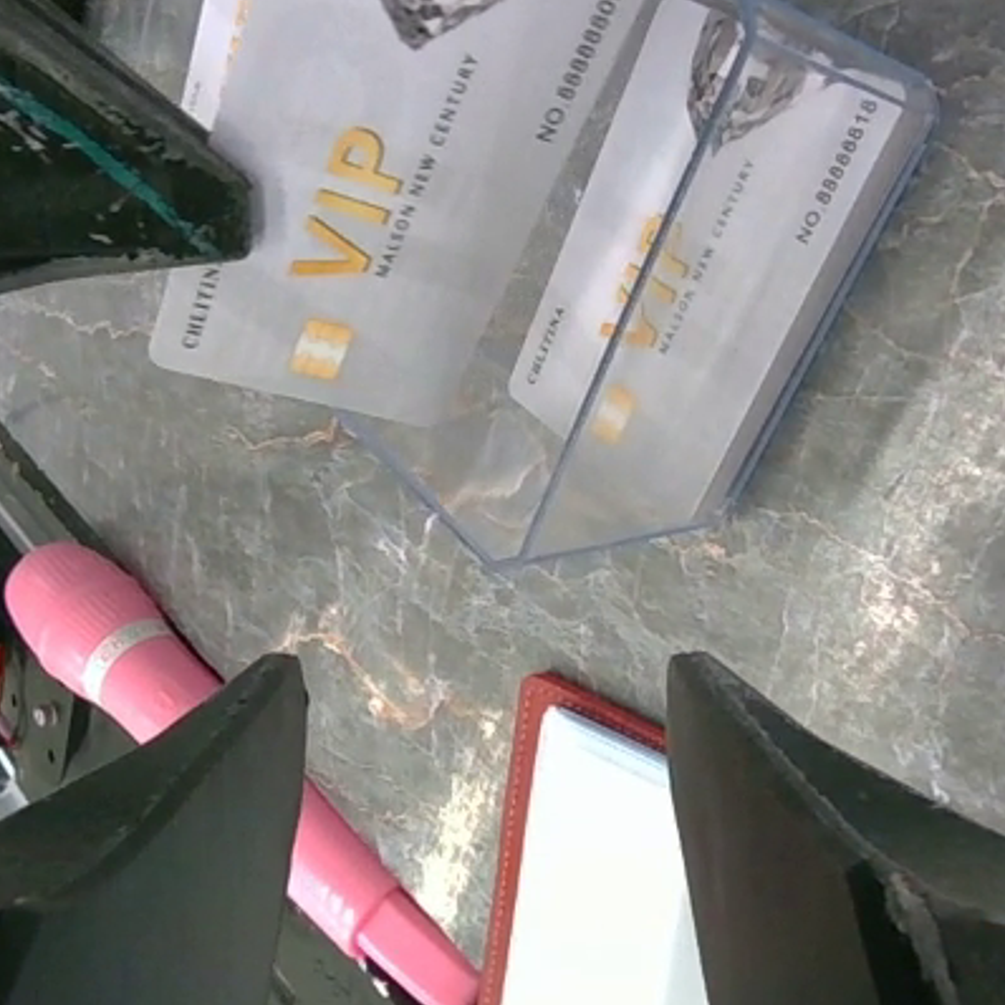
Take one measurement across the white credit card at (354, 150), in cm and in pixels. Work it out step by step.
Physical span ≈ 5.7 cm
Opposite edges: (217, 112), (545, 205)
Span in the image = √((545 − 217)² + (205 − 112)²) = 341 px
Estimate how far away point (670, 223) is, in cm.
20.5
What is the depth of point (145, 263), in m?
0.16
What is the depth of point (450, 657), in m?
0.29
